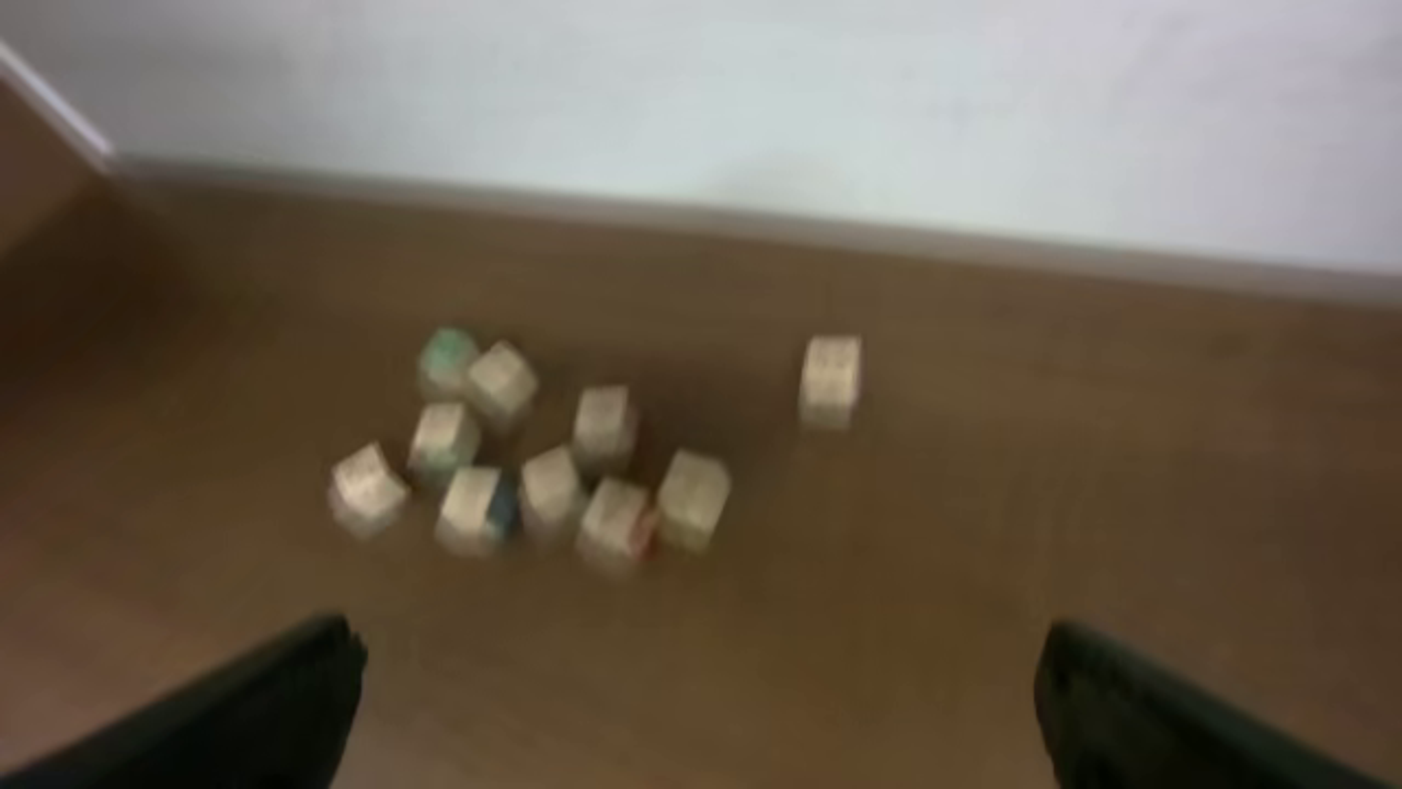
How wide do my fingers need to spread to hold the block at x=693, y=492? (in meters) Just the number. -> 0.036
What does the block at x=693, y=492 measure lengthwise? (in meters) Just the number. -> 0.057
